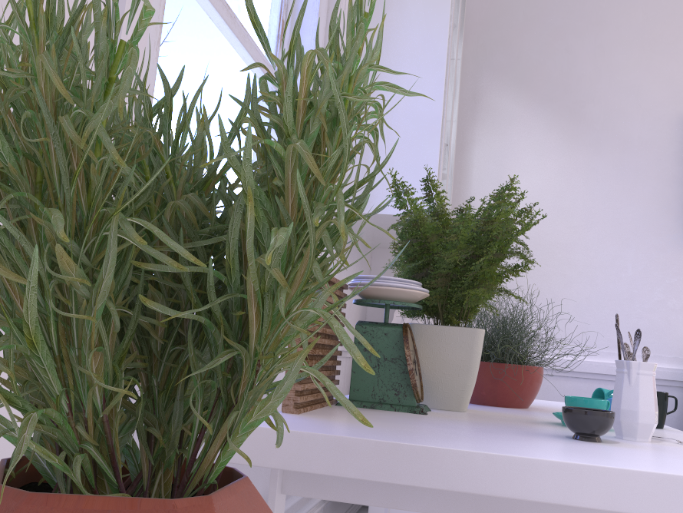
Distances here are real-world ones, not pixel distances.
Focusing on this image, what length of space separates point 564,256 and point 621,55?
3.46ft

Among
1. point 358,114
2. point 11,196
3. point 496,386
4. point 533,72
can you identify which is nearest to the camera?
point 11,196

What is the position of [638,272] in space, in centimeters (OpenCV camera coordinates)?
(141, 7, 320)

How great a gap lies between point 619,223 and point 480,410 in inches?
82.6

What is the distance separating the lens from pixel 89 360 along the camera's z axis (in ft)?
0.73

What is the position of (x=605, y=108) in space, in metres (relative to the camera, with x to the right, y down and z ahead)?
(1.31, -0.73, 3.35)

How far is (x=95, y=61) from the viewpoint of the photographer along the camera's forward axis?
22 centimetres

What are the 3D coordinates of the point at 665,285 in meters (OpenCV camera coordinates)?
(1.53, 0.14, 3.17)

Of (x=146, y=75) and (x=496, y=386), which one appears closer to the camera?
(x=146, y=75)

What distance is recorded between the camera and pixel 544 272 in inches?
130

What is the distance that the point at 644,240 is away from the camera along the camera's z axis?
3220 millimetres

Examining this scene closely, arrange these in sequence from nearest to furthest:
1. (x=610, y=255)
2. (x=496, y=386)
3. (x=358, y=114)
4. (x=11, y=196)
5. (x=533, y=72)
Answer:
1. (x=11, y=196)
2. (x=358, y=114)
3. (x=496, y=386)
4. (x=610, y=255)
5. (x=533, y=72)

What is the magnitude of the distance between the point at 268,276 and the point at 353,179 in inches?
92.6

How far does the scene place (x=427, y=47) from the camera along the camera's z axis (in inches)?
102

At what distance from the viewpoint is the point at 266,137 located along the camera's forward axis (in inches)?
10.6

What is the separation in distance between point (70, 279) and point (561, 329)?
3.25 metres

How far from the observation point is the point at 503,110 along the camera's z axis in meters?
3.45

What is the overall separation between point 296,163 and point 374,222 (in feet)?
8.06

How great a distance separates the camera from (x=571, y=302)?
128 inches

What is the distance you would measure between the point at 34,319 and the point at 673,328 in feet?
11.1

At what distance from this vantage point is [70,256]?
22 cm

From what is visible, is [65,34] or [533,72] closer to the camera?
[65,34]

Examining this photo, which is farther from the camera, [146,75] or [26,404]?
[146,75]
